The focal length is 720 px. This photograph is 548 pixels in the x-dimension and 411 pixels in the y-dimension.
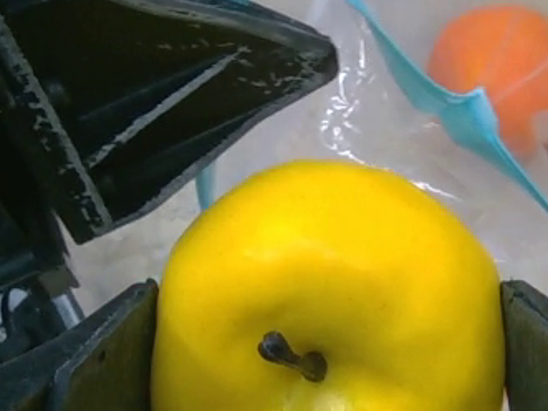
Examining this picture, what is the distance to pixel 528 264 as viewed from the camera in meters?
0.360

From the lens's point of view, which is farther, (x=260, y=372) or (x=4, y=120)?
(x=4, y=120)

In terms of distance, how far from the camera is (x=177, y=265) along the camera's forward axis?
0.450 feet

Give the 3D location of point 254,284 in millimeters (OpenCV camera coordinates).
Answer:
(-3, 14, 128)

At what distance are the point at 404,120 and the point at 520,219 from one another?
0.287 ft

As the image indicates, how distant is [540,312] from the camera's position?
0.376ft

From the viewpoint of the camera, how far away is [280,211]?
0.437ft

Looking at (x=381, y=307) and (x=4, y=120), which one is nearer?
(x=381, y=307)

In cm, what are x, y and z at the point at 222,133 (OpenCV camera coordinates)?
(-1.3, -2.0, 19.7)

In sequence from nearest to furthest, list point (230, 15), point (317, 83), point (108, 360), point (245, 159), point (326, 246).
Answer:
point (108, 360)
point (326, 246)
point (230, 15)
point (317, 83)
point (245, 159)

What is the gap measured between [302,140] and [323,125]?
1.5 centimetres

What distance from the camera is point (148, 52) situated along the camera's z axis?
0.167 m

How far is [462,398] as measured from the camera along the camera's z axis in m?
0.126

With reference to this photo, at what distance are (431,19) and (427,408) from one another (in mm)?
345

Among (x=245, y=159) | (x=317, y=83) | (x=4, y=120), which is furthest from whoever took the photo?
(x=245, y=159)

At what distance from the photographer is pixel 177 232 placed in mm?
484

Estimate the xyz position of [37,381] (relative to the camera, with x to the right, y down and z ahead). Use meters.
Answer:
(-0.029, 0.022, 0.093)

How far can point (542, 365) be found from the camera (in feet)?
0.352

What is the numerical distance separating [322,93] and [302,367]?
0.308 meters

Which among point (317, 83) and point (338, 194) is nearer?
point (338, 194)

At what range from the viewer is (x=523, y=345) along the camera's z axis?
11.7 cm

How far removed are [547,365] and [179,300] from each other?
64mm

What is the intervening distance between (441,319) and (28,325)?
0.437 meters
